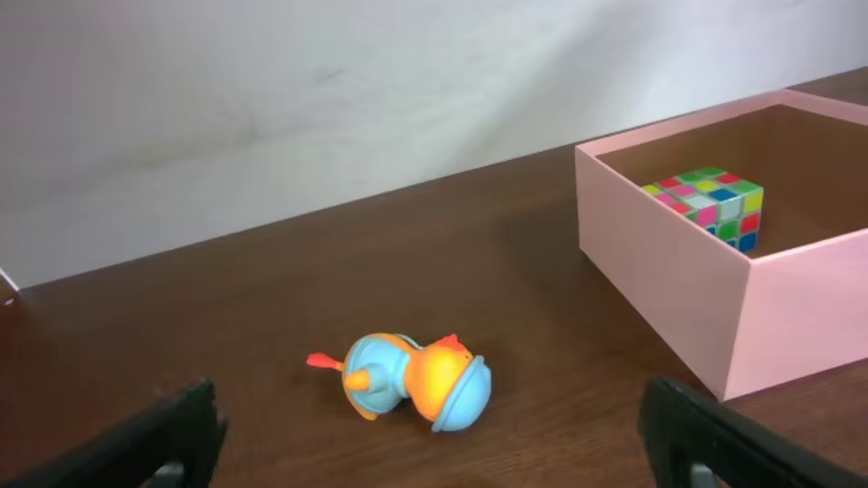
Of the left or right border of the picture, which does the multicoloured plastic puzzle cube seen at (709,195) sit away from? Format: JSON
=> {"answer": "left"}
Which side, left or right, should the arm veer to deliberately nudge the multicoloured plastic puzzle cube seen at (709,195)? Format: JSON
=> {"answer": "right"}
